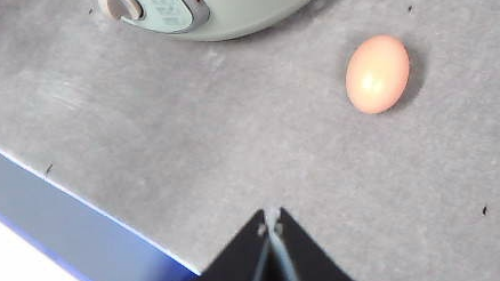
[request] 100 mm wide hole, the egg pass or not
[reply] Yes
